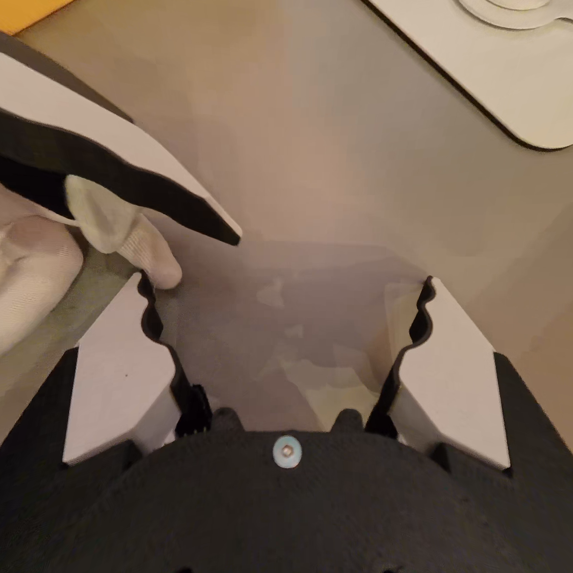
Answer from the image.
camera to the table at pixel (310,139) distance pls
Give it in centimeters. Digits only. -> 15.5
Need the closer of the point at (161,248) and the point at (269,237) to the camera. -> point at (161,248)
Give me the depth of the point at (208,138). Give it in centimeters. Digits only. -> 15.4
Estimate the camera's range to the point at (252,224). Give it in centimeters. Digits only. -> 14.5
